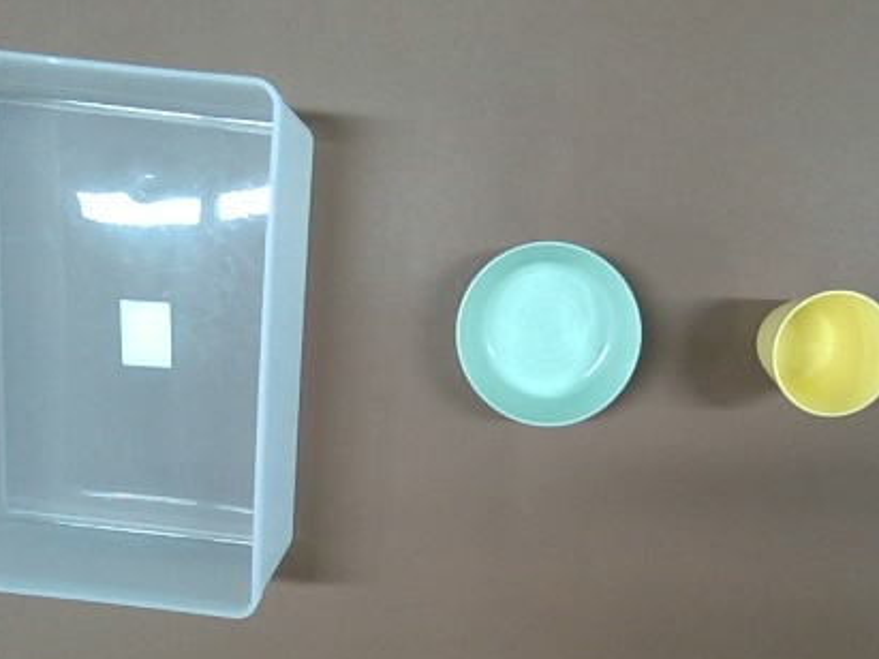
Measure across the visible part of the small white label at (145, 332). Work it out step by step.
True span ~ 4.5 cm
Edge pixels: (145, 302), (145, 366)
Span in pixels = 366 - 302 = 64 px
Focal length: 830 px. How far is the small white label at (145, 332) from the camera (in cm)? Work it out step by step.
Distance from the camera = focal length * true span / span in pixels = 830 * 4.5 / 64 = 58.4 cm
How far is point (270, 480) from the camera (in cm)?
53.6
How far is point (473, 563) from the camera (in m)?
0.62
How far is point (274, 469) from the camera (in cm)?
54.1
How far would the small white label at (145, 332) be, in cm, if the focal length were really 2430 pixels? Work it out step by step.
Distance from the camera = focal length * true span / span in pixels = 2430 * 4.5 / 64 = 170.9 cm
